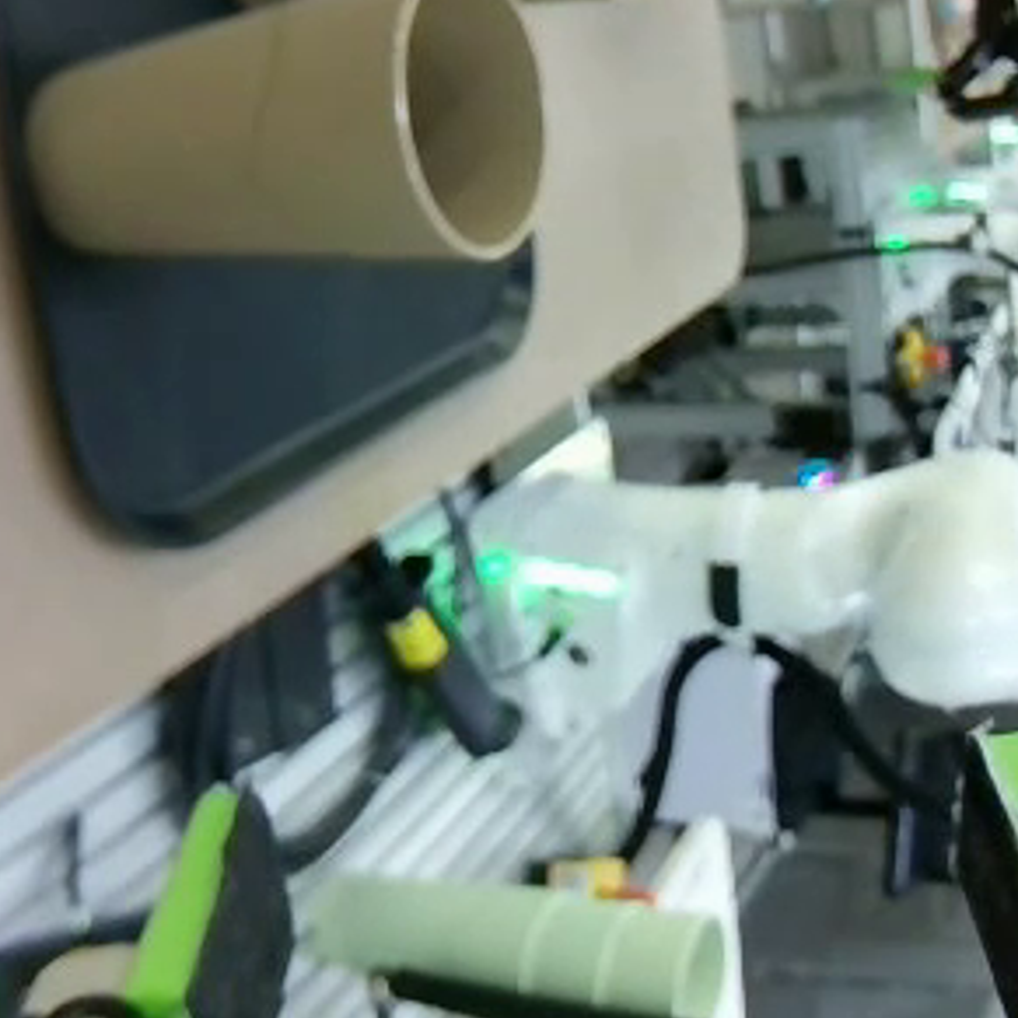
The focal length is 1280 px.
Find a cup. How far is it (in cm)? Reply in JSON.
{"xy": [351, 120], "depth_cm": 32.3}
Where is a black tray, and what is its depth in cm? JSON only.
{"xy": [211, 376], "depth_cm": 48.5}
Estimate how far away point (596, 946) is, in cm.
66.2
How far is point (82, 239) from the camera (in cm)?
40.9
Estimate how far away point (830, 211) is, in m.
2.33
